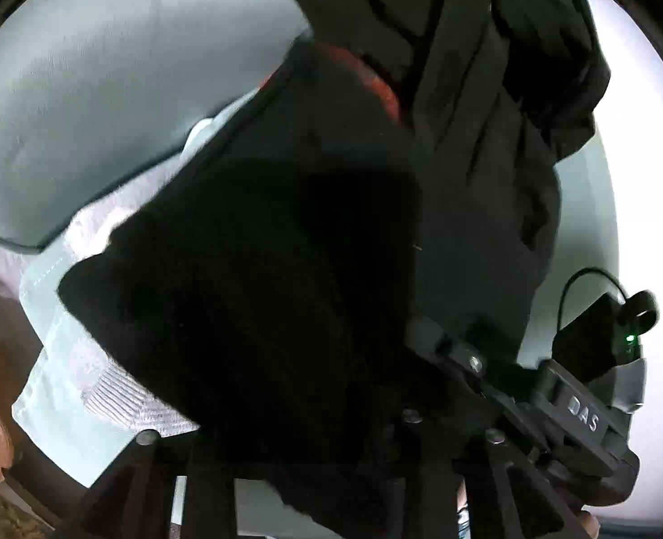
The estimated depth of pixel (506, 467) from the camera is 5 centimeters.
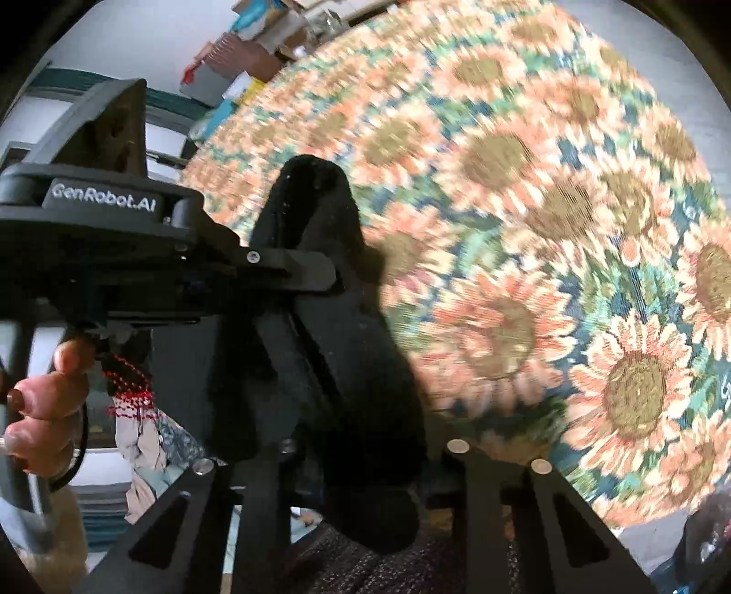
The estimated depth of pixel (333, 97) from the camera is 23 centimeters.
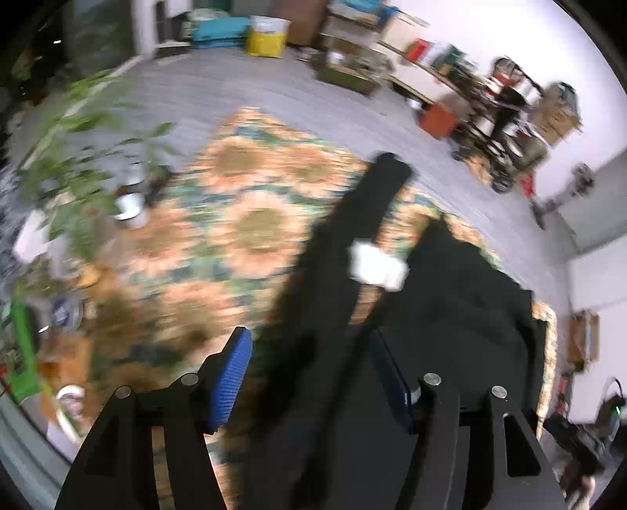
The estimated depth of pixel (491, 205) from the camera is 131 centimeters.
